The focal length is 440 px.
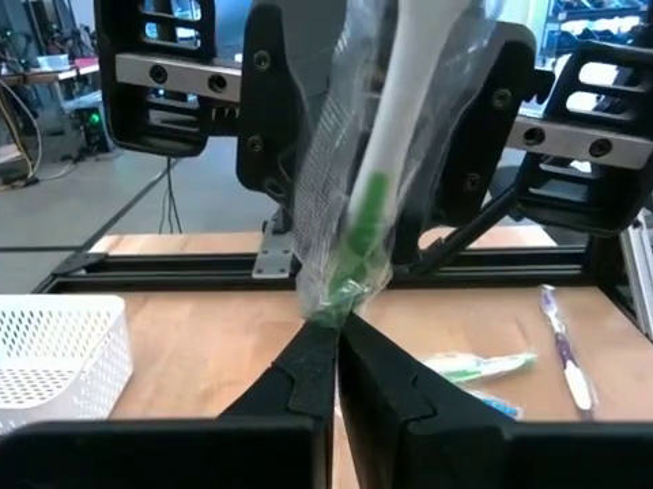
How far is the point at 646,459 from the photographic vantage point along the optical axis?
0.123ft

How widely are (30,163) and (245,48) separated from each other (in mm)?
4592

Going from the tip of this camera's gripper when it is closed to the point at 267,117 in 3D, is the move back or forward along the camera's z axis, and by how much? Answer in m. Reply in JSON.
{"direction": "forward", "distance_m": 0.024}

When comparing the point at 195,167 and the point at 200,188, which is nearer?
the point at 200,188

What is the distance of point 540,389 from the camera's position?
42.8cm

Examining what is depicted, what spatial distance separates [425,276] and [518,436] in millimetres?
556

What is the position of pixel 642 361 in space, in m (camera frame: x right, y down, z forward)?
(0.312, 0.117, 0.458)

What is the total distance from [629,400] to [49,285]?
0.680m

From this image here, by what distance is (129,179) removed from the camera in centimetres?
368.6

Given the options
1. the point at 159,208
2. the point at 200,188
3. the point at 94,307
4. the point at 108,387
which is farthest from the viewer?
the point at 200,188

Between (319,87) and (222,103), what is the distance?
2.41 inches

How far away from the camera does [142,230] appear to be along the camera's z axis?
108.07 inches

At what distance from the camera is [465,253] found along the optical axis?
0.627 m

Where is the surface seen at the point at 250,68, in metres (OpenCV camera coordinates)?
(-0.022, -0.051, 0.127)

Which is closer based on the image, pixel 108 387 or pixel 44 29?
pixel 108 387

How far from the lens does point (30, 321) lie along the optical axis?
44.5 cm

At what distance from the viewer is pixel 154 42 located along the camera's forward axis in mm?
148

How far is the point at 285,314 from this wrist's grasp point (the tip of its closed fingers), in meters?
0.439

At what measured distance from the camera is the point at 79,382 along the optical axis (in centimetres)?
33.9

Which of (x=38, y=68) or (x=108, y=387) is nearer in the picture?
(x=108, y=387)

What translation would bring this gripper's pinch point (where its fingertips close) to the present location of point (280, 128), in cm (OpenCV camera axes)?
(-1.5, -5.6, 2.5)

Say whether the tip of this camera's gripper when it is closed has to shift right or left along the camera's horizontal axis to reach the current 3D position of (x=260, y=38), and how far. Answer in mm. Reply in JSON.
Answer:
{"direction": "left", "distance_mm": 20}

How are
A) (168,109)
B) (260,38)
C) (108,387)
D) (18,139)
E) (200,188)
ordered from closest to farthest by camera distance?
(260,38)
(168,109)
(108,387)
(200,188)
(18,139)

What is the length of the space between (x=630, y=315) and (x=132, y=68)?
578mm

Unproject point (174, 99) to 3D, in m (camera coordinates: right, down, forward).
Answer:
(-0.056, -0.053, 0.157)

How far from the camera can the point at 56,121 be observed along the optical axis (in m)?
4.054

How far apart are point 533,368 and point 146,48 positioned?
0.448m
